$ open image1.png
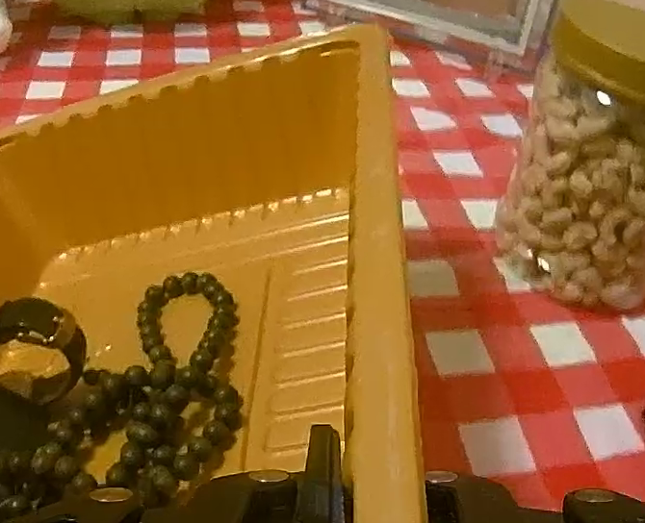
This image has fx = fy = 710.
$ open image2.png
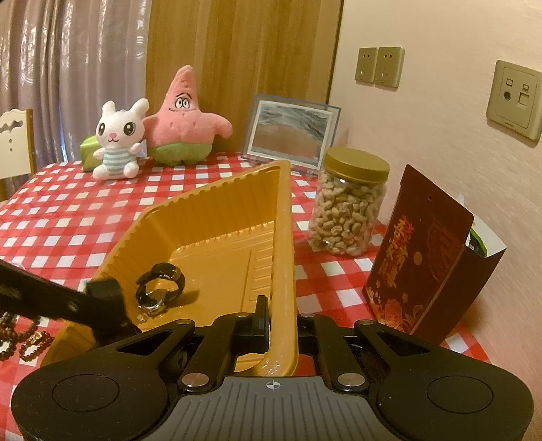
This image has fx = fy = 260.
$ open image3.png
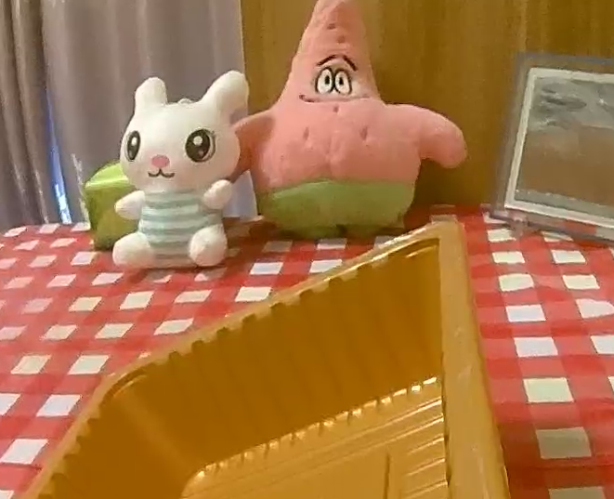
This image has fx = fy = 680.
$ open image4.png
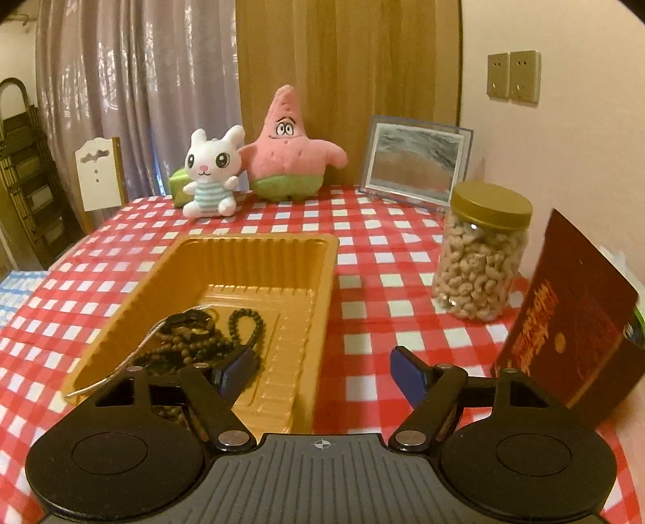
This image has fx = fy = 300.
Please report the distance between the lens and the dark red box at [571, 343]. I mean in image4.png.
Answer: 13.0 cm or so.
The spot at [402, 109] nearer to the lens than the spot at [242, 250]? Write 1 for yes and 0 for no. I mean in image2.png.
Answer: 0
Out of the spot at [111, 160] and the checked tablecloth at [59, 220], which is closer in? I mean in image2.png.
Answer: The checked tablecloth at [59, 220], it seems.
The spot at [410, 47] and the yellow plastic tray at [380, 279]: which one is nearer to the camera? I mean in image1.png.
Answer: the yellow plastic tray at [380, 279]
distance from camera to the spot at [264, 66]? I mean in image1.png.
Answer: Somewhere near 26.8 cm.
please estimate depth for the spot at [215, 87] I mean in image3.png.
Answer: Depth: 64.1 cm.
